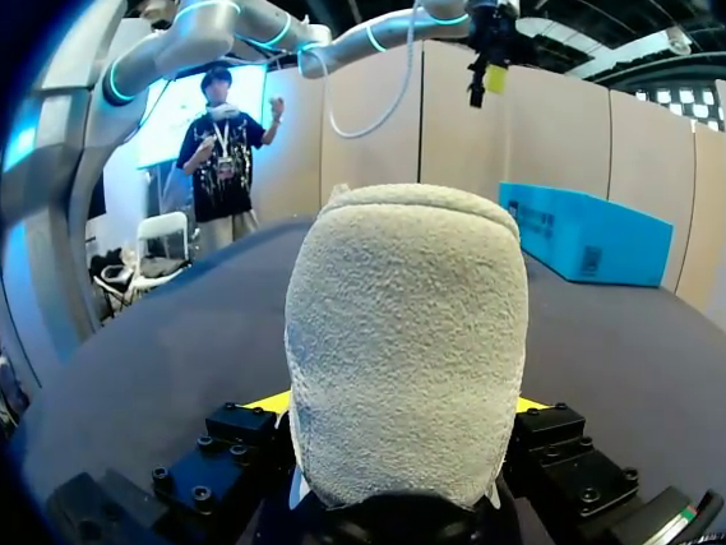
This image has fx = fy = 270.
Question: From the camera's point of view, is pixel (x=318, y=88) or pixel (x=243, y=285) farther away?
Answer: pixel (x=318, y=88)

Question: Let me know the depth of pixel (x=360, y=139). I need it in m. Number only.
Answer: 1.66

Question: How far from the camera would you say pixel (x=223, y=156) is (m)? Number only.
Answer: 1.25

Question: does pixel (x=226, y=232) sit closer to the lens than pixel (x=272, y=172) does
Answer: yes

